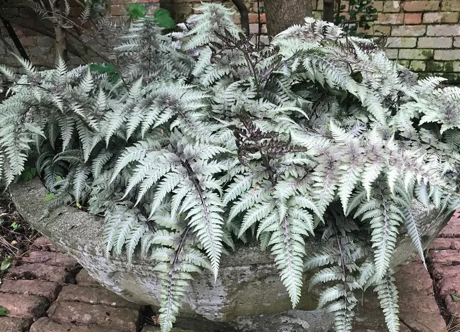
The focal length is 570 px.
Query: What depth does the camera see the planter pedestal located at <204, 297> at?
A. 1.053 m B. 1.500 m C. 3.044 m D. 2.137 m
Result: A
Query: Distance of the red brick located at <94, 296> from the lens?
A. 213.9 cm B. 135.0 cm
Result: B
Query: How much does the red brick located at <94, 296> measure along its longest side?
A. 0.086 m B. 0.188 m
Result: B
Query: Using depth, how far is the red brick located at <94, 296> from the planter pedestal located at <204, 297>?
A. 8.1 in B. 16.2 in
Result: B
